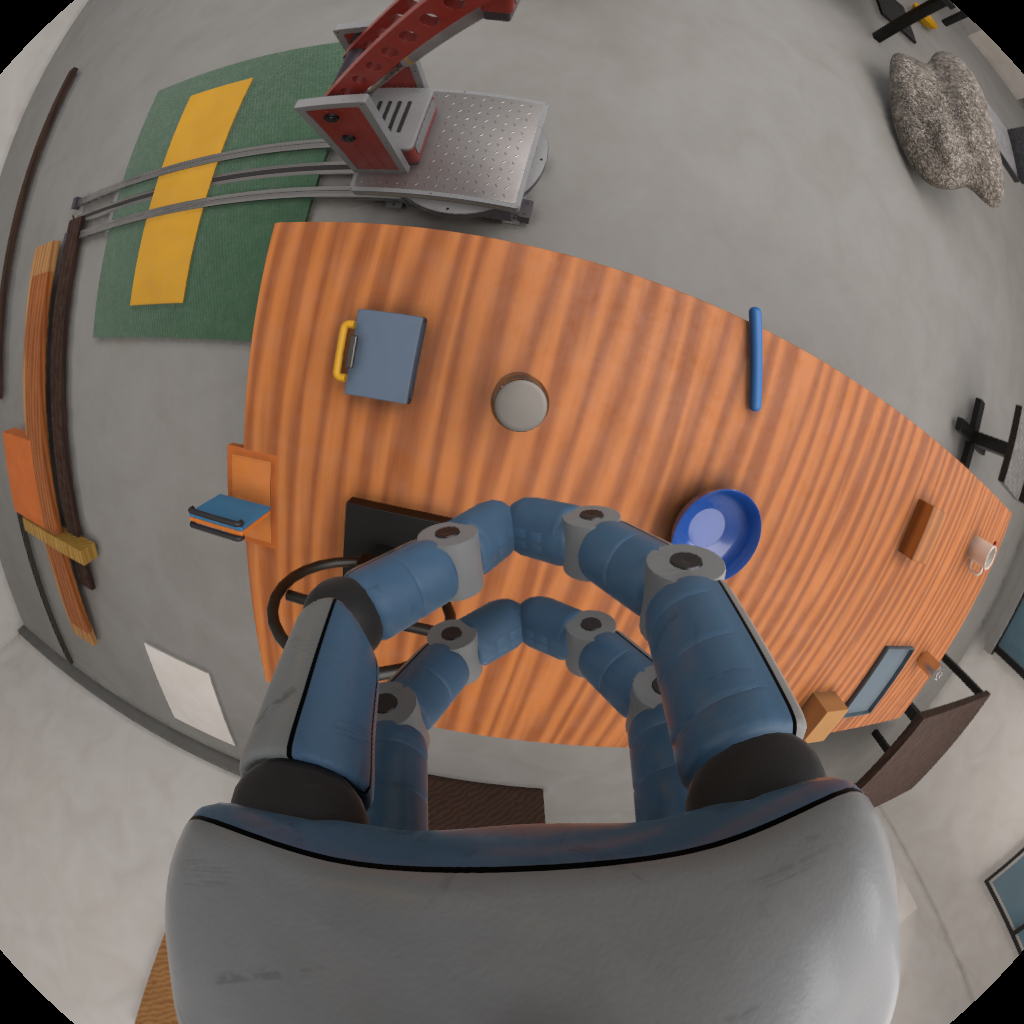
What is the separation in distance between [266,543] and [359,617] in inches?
29.71

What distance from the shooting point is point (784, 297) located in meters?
1.184

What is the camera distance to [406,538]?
0.649m

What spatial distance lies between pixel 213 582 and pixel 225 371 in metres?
1.040

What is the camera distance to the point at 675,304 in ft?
1.777

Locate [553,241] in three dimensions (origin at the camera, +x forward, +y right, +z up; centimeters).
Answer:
(115.0, 13.9, 90.7)

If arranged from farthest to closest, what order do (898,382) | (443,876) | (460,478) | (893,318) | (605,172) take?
(898,382) → (893,318) → (605,172) → (460,478) → (443,876)

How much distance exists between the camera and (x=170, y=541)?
1.547 meters

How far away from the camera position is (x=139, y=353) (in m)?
1.203

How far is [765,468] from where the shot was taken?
63.9cm

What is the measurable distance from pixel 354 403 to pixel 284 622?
1.636ft

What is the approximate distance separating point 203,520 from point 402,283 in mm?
499

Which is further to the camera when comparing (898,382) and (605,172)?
(898,382)

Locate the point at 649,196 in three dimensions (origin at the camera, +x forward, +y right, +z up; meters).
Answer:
(1.072, 0.485, 1.113)

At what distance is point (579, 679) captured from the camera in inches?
31.78

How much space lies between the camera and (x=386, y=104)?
0.648 metres

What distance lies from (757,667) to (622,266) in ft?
4.795

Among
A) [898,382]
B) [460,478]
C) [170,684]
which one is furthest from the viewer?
[170,684]

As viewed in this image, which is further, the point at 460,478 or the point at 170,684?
the point at 170,684

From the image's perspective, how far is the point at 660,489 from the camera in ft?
2.144

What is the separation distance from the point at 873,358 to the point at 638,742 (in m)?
2.139

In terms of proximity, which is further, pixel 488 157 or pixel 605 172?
pixel 605 172

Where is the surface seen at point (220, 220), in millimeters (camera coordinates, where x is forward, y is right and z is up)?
(1014, -1155, 1155)
